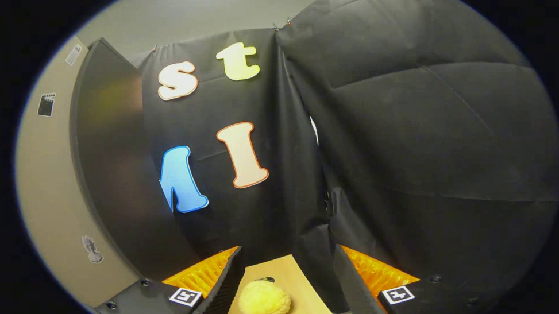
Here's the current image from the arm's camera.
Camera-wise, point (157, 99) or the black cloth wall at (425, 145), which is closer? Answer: black cloth wall at (425, 145)
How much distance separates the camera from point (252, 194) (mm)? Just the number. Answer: 797
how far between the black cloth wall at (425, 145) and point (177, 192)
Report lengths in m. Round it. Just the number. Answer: 0.86
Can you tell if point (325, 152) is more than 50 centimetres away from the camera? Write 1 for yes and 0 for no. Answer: 1
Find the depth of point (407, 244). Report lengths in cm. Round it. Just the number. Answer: 41
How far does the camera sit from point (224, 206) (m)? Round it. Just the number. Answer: 0.75
